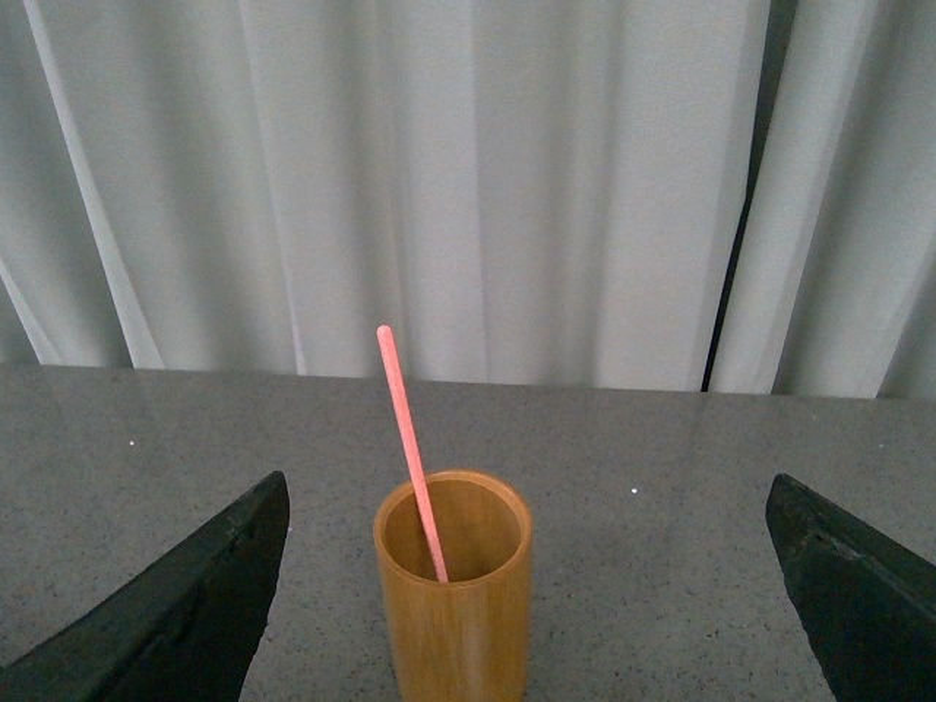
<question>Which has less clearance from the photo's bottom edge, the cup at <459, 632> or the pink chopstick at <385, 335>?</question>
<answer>the cup</answer>
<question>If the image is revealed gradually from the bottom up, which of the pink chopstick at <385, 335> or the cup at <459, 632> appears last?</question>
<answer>the pink chopstick</answer>
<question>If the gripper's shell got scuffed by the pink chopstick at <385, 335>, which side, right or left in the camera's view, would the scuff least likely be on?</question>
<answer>right</answer>
